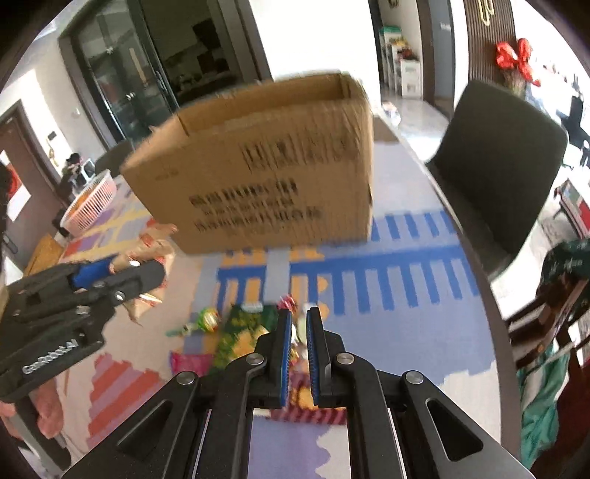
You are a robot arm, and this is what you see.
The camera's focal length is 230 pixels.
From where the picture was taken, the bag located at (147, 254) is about 0.12 metres away.
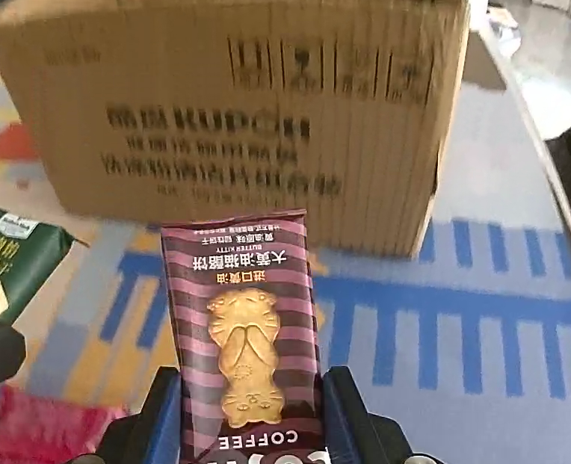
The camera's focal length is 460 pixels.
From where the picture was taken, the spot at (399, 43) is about 0.16 metres away.
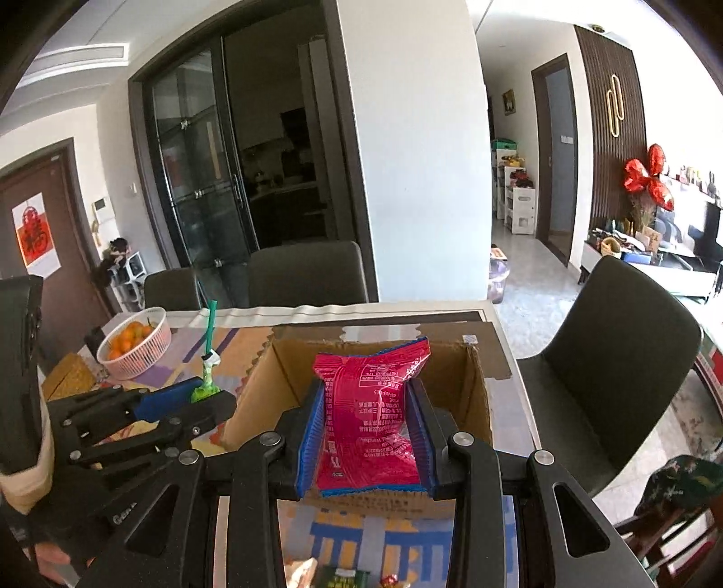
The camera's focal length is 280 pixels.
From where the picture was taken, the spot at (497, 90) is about 2.91 metres away.
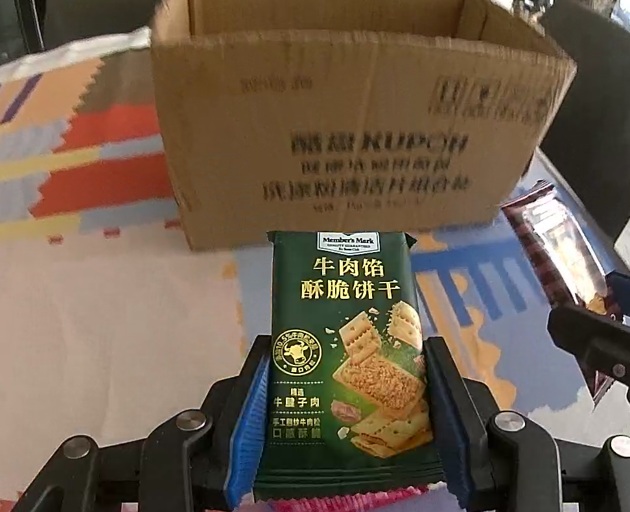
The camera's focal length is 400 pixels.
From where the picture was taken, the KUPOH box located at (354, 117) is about 0.19 metres away.
